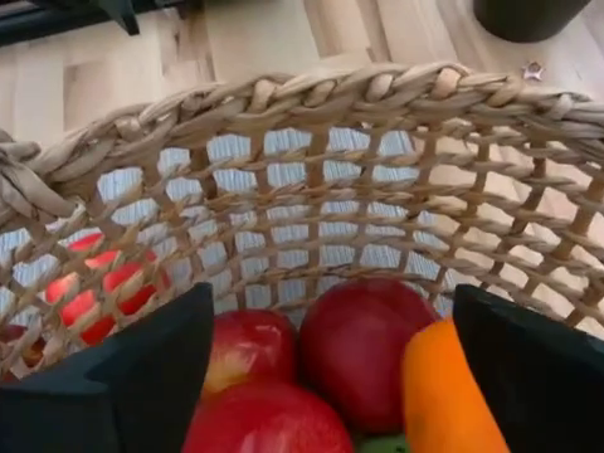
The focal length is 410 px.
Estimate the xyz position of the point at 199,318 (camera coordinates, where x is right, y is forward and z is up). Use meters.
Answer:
(-0.023, 0.090, -0.021)

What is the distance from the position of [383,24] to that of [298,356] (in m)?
0.297

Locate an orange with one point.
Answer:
(443,390)

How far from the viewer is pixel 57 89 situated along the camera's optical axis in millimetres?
367

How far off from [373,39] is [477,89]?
0.851 ft

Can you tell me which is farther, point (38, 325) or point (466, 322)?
point (38, 325)

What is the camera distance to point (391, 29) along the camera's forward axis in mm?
359

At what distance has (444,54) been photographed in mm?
346

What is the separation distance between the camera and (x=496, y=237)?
21.6 cm

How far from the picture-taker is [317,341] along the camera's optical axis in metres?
0.205

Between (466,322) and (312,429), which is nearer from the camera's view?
(466,322)

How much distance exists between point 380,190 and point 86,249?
0.442ft

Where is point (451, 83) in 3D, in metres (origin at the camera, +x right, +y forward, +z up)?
(0.047, 0.127, 0.045)

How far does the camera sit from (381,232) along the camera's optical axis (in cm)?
24.6

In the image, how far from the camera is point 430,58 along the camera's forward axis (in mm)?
346

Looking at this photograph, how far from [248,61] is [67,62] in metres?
0.172

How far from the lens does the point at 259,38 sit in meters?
0.366
